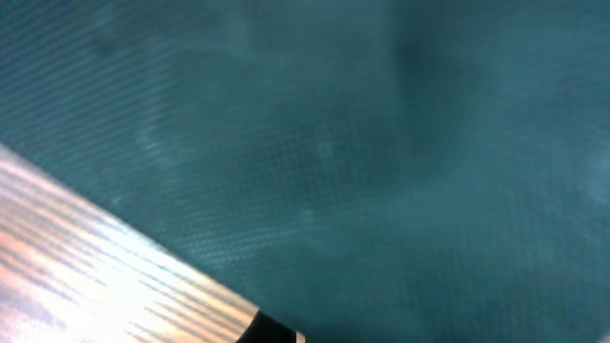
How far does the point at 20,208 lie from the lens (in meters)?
0.159

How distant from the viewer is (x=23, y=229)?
16.3 cm

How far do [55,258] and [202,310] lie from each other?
3.39 inches

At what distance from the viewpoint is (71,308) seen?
6.69 inches

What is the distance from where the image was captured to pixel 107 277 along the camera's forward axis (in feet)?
0.521

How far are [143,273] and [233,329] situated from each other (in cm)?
5.3

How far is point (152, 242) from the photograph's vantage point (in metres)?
0.147

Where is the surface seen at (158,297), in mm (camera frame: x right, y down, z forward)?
(-72, 64, 155)

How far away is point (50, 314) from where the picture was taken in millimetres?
175

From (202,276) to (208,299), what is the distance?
1.3 centimetres

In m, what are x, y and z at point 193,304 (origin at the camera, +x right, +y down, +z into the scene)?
(-0.053, 0.066, 0.151)

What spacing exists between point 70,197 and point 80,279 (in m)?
0.047

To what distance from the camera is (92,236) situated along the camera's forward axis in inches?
6.06

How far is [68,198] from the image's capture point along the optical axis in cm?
15.1

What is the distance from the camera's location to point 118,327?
0.166 m

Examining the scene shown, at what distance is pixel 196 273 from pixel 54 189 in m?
0.083

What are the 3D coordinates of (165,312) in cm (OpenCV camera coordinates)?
(-7.0, 7.2, 15.6)
